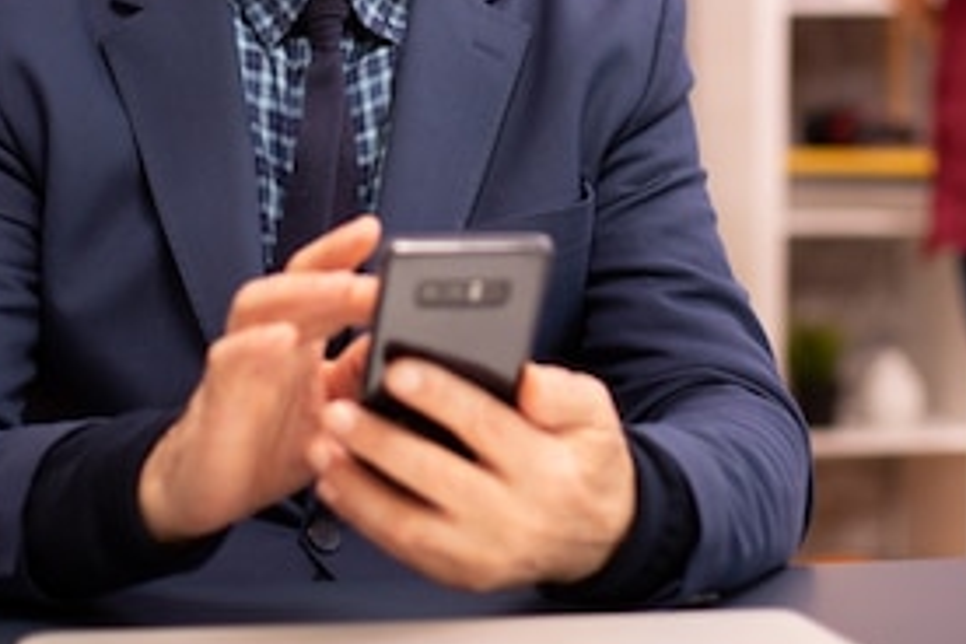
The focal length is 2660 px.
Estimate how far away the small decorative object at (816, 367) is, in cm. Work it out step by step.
Edges: (817, 320), (810, 426)
Actual span ≈ 18.0 cm
Span in the image = √((817 - 810)² + (426 - 320)²) = 106 px
Distance = focal length × actual span / span in the image = 2660 × 18.0 / 106 = 451.7 cm
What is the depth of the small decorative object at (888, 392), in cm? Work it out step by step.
Edges: (888, 345), (888, 429)
Actual span ≈ 14.3 cm
Span in the image = 429 - 345 = 84 px
Distance = focal length × actual span / span in the image = 2660 × 14.3 / 84 = 452.8 cm
